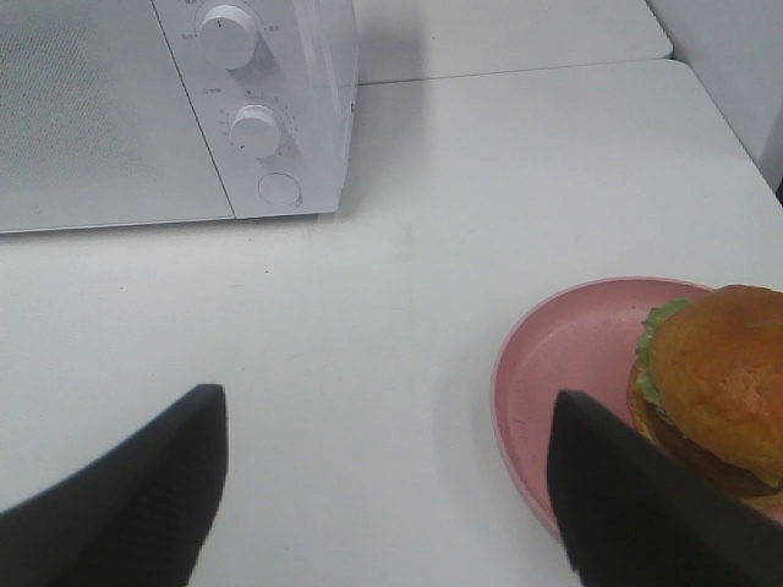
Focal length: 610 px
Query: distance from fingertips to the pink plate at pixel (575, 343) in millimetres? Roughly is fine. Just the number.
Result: 322
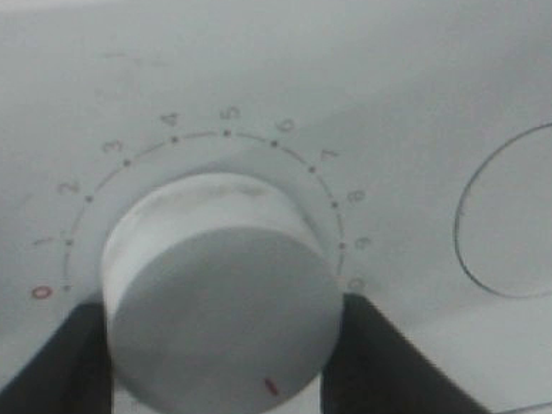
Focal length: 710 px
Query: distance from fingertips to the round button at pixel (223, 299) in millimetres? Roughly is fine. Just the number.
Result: 19
